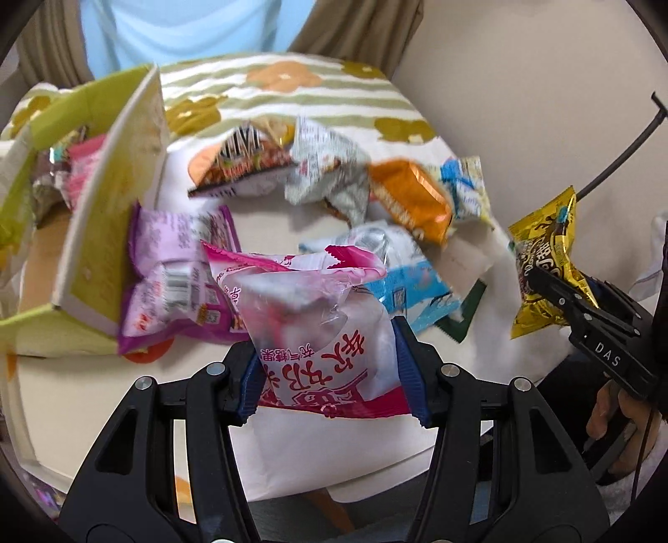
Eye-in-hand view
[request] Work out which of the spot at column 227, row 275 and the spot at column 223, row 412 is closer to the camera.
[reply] Of the spot at column 227, row 275 and the spot at column 223, row 412, the camera is closer to the spot at column 223, row 412.
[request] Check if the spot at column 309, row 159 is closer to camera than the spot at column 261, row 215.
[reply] Yep.
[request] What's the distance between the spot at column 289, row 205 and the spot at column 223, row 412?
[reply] The distance separating the spot at column 289, row 205 and the spot at column 223, row 412 is roughly 25.8 cm.
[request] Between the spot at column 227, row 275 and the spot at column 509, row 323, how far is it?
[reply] The 3D distance between the spot at column 509, row 323 and the spot at column 227, row 275 comes to 31.7 cm.
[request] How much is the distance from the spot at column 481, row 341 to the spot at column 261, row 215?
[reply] In the real scene, the spot at column 481, row 341 and the spot at column 261, row 215 are separated by 28.8 cm, point to point.
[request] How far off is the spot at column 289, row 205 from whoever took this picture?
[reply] The spot at column 289, row 205 appears at a camera distance of 29.4 cm.
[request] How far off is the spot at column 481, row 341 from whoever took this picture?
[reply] In camera coordinates, the spot at column 481, row 341 has a depth of 24.6 cm.
